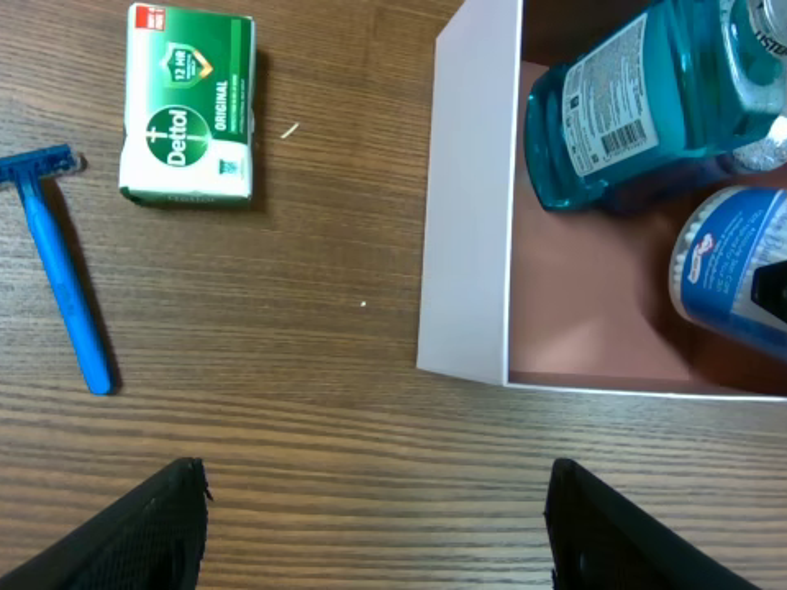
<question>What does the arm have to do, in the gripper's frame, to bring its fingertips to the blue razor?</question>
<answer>15.6 cm to the left, 2.0 cm up, 15.9 cm forward</answer>
